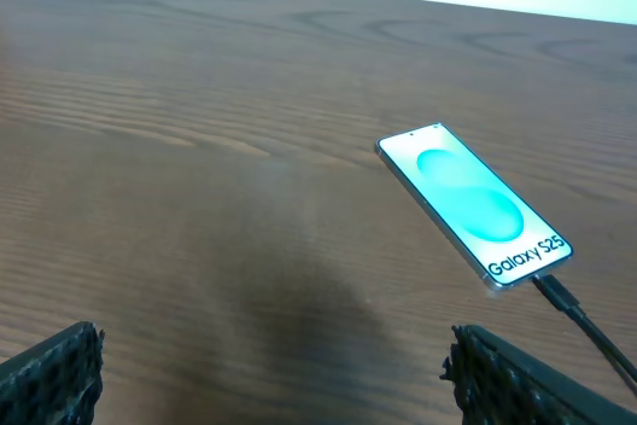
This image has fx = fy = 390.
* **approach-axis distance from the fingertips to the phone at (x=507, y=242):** 15.3 cm
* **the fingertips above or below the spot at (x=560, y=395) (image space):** above
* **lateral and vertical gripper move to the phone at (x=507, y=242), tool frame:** 15.5 cm to the right and 6.2 cm down
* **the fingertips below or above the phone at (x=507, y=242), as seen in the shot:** below
